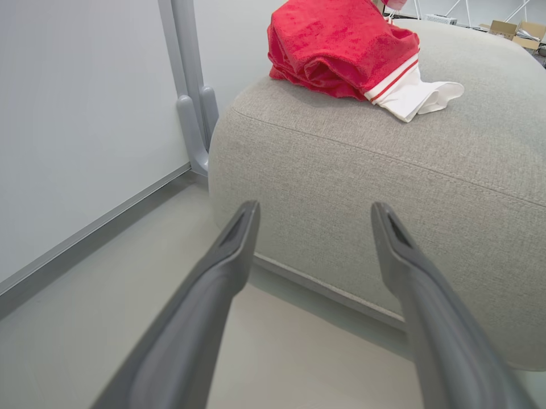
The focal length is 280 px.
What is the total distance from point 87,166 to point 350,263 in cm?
46.4

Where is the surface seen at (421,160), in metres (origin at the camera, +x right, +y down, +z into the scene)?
(0.153, -0.046, 0.268)

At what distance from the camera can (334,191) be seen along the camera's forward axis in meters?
0.305

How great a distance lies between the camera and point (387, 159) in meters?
0.279

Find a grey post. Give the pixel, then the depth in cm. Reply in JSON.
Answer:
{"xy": [193, 113], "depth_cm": 63.4}

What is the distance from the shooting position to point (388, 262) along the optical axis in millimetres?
85

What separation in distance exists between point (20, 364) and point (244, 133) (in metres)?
0.482

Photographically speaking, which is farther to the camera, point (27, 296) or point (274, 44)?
point (27, 296)

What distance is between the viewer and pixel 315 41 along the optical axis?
29.3cm

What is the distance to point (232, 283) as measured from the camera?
8.1 cm

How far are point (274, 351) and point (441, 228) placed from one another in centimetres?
32.4

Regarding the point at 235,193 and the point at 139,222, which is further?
the point at 139,222

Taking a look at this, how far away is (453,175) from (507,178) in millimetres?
51

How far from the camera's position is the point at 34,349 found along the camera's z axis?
0.455 meters

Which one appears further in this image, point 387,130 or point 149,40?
point 149,40

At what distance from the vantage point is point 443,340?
2.25 inches

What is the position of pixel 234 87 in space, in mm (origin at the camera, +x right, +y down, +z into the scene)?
(-101, -311, 736)

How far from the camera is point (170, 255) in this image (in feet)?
1.926
